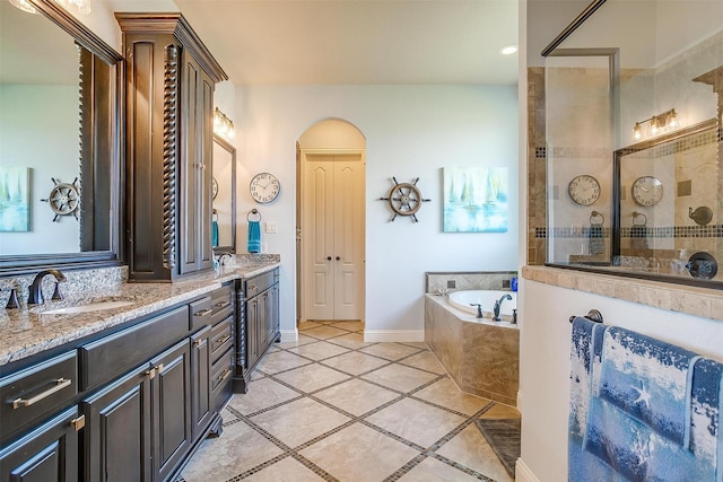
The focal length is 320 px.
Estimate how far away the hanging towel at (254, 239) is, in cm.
350.6
